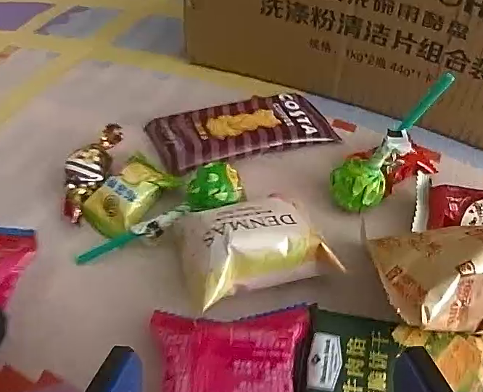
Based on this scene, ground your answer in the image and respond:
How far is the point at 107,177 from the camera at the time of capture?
20.0cm

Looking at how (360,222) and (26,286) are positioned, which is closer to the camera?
(26,286)

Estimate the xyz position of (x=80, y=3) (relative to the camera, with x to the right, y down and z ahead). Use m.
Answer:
(-0.153, -0.183, 0.376)

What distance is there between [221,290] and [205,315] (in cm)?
2.1

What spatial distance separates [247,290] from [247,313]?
0.033ft

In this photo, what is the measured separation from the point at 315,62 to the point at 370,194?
0.322 ft

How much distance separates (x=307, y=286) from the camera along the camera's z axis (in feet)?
0.562

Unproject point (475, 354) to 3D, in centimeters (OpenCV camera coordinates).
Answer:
(8.5, 5.7, 13.9)

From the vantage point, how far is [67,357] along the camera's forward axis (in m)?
0.148

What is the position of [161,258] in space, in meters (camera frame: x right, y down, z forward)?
(-0.033, 0.025, 0.180)

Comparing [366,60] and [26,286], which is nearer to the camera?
[26,286]

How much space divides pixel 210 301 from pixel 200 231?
2.7cm

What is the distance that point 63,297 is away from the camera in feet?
0.544

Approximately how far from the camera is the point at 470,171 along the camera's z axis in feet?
0.733

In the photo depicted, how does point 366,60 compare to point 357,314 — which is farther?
point 366,60

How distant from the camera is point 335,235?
0.191 m

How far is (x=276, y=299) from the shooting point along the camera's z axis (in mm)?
168

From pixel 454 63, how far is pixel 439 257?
12.2 cm

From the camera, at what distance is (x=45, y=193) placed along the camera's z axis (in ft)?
0.670

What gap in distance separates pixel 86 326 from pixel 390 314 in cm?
11.8

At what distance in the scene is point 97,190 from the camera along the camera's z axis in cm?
19.2

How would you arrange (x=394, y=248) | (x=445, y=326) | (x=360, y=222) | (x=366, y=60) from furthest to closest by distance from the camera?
(x=366, y=60) > (x=360, y=222) > (x=394, y=248) > (x=445, y=326)

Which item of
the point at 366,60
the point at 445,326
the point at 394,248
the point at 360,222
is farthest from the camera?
the point at 366,60
